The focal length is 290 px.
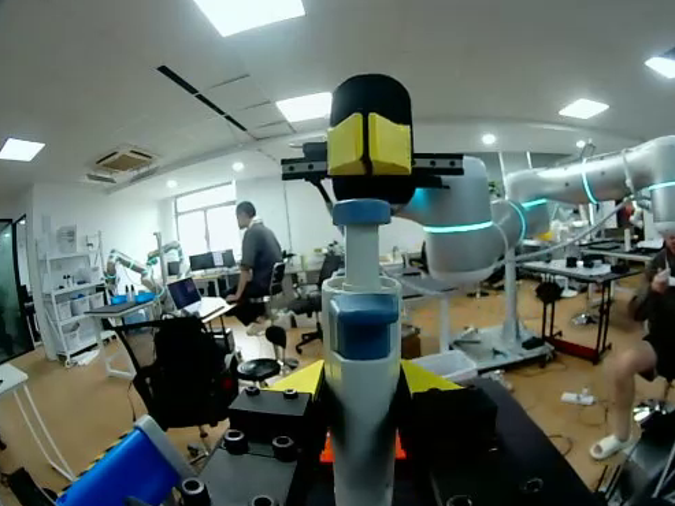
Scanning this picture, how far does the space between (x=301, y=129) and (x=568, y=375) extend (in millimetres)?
4013

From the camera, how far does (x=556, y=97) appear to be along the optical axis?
2.456 metres

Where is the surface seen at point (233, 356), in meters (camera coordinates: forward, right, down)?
(1.368, -0.543, 0.528)

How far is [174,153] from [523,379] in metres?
4.784

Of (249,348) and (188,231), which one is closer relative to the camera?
(249,348)

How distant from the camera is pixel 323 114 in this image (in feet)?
10.190

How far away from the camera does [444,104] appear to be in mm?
3093

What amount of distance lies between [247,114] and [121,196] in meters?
3.439

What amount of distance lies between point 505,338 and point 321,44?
2.907 metres

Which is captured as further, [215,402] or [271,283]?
[271,283]

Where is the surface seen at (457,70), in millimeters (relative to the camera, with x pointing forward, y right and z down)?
(2232, 1128, -1783)

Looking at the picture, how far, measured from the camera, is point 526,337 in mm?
2076

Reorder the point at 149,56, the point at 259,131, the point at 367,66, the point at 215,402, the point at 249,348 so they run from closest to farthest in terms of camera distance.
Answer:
the point at 215,402 < the point at 149,56 < the point at 367,66 < the point at 249,348 < the point at 259,131

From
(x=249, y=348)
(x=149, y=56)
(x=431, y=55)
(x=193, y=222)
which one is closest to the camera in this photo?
(x=149, y=56)

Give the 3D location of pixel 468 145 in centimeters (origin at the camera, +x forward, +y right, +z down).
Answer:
(461.1, 234.1, -195.7)

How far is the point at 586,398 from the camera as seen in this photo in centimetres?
113.1

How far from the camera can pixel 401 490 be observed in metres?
0.357

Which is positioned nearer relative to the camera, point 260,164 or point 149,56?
point 149,56

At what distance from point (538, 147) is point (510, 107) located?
2310mm

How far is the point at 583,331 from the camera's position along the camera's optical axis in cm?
207.0

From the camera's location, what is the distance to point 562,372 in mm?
1559

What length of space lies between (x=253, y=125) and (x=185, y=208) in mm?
3353

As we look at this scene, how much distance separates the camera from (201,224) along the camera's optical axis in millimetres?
5614
